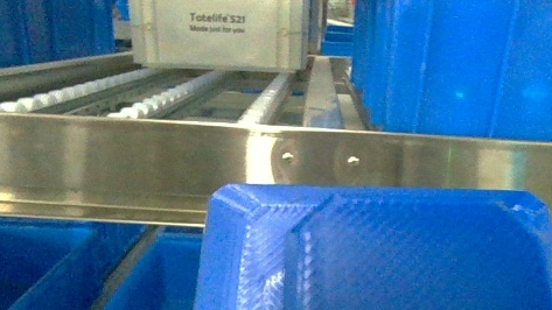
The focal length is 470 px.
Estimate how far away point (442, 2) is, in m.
0.370
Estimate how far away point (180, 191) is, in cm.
42.6
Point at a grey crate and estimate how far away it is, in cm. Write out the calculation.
Position in the image: (218, 13)
Opposite edges: (129, 11), (308, 14)
Apparent size = √((308 - 129)² + (14 - 11)²) = 179 px
True size ≈ 36.5 cm
Distance = focal length × true size / apparent size = 470 × 36.5 / 179 = 95.8 cm
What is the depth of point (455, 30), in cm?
37.7
